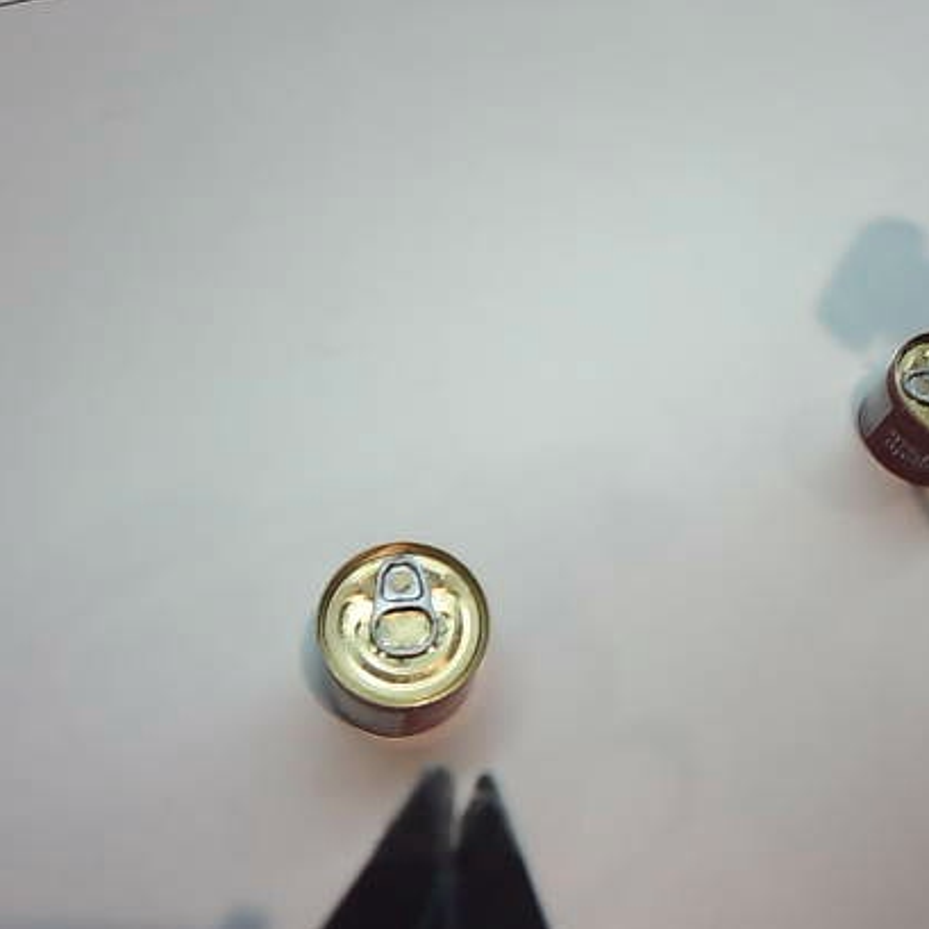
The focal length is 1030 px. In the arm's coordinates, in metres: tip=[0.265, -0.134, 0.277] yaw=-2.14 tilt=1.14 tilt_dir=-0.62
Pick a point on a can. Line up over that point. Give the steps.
Can: pixel (400, 623)
Spot straight below the gripper: below the picture
Error right in the picture ≈ -0.015 m
Error up in the picture ≈ 0.095 m
Picture right, in the arm's axes = (cos(yaw), sin(yaw)) = (cos(-2.14), sin(-2.14)) = (-0.539, -0.842)
Picture up, in the arm's axes = (-sin(yaw), cos(yaw)) = (0.842, -0.539)
Move = error right * picture right + error up * picture up = -0.015 * (-0.539, -0.842) + 0.095 * (0.842, -0.539) = (0.088, -0.039) m
New position = tip + move = (0.265, -0.134) + (0.088, -0.039) = (0.353, -0.173) m
Length of the move = sqrt(0.088^2 + (-0.039)^2) = 0.096 m
Lined up before the move (within 0.02 m)? 0.096 >= 0.02, so no
